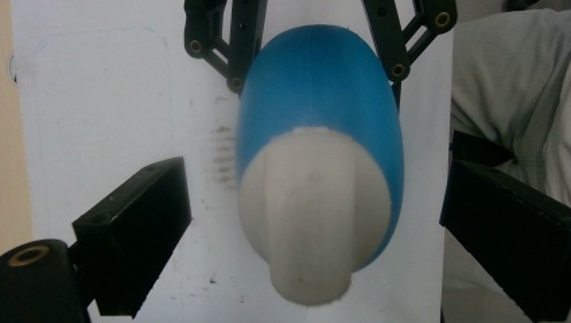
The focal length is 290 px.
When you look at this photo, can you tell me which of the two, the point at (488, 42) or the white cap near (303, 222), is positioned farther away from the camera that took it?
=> the point at (488, 42)
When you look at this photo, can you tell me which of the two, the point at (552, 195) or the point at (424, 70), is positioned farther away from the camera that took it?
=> the point at (552, 195)
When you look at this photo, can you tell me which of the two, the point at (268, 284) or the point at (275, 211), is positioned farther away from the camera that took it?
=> the point at (268, 284)
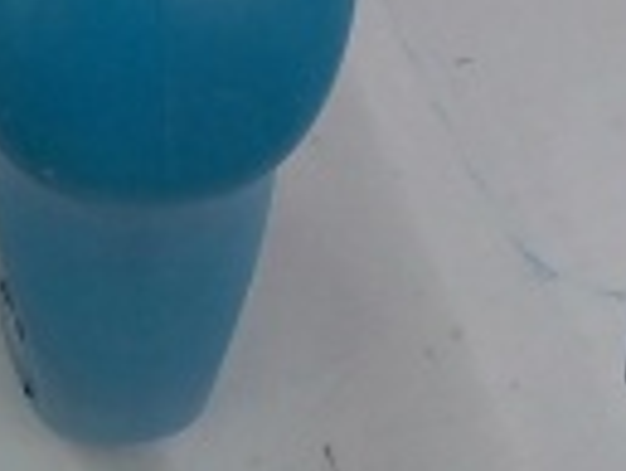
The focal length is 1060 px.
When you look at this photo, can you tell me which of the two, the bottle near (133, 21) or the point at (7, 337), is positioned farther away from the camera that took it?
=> the point at (7, 337)
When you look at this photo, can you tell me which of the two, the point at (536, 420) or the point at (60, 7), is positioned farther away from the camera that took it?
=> the point at (536, 420)
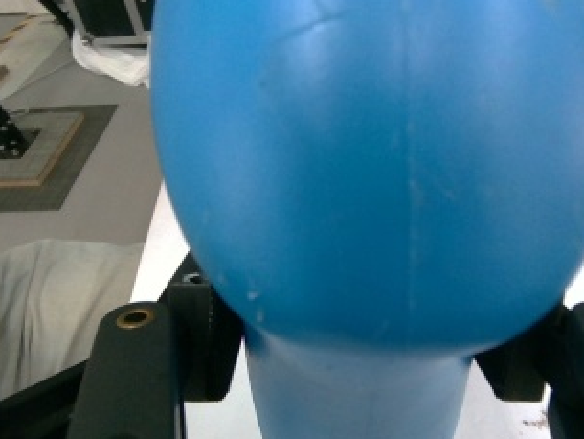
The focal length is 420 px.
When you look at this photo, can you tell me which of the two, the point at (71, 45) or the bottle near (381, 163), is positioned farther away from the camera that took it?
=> the point at (71, 45)
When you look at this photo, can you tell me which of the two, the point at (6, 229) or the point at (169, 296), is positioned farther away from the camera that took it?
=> the point at (6, 229)
